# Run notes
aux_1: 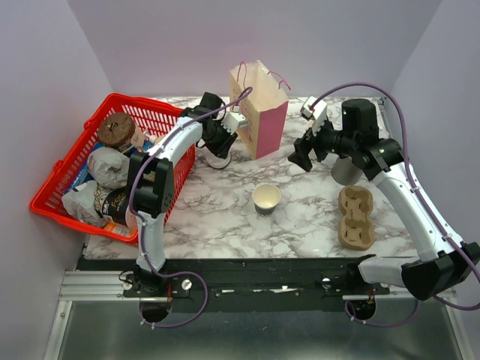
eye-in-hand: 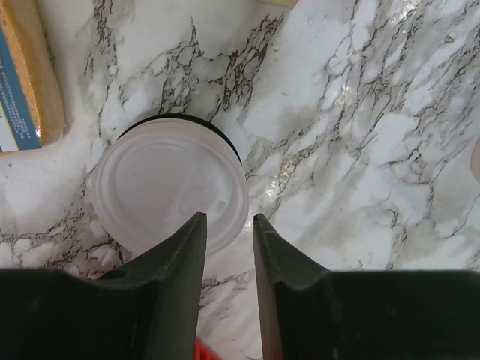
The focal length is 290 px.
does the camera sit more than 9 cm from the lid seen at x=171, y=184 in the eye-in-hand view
Yes
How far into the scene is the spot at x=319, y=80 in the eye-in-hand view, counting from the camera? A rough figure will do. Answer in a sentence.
Seen from the camera, the spot at x=319, y=80 in the eye-in-hand view lies at a depth of 20 cm.
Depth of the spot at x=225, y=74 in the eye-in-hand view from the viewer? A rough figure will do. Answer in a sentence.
The camera is separated from the spot at x=225, y=74 in the eye-in-hand view by 20 cm.
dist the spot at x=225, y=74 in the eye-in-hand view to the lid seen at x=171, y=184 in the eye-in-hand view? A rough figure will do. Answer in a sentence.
The estimated distance from the lid seen at x=171, y=184 in the eye-in-hand view to the spot at x=225, y=74 in the eye-in-hand view is 8 cm.
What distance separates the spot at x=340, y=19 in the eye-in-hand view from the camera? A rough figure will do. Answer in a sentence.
Measured from the camera, the spot at x=340, y=19 in the eye-in-hand view is 19 cm away.
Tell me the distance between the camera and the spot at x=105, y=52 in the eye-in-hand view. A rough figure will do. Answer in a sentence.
The estimated depth of the spot at x=105, y=52 in the eye-in-hand view from the camera is 19 cm.
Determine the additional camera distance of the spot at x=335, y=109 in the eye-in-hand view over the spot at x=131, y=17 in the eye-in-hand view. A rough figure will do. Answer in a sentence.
From the camera, the spot at x=335, y=109 in the eye-in-hand view is more distant than the spot at x=131, y=17 in the eye-in-hand view by 3 cm.
